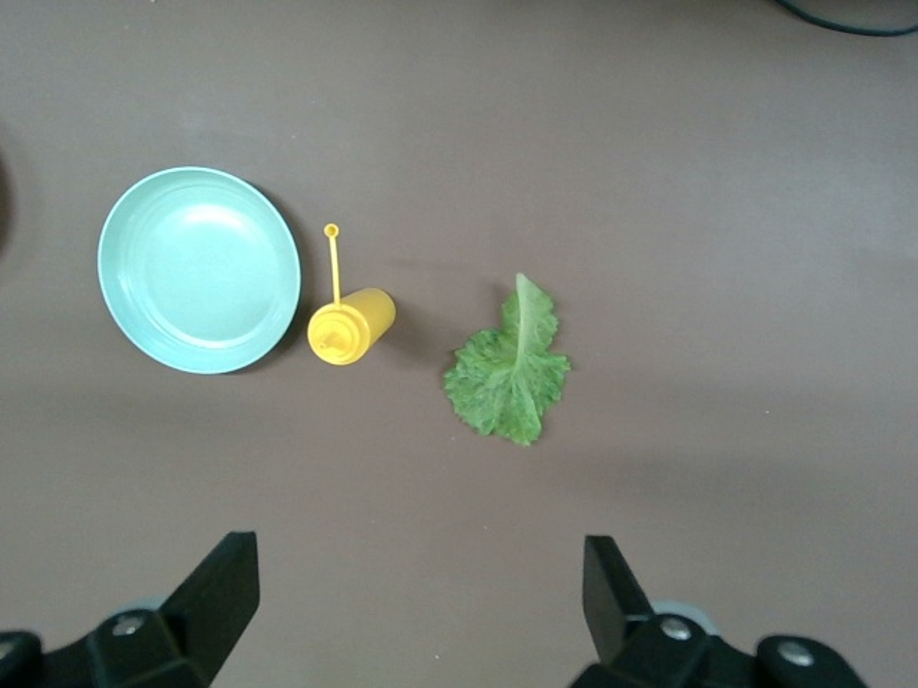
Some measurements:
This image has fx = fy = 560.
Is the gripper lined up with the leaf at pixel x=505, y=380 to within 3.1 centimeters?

no

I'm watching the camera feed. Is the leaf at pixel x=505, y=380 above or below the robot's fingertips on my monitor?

Above.

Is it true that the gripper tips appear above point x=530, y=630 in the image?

Yes.

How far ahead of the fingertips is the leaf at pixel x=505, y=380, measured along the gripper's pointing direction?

About 38.4 centimeters.

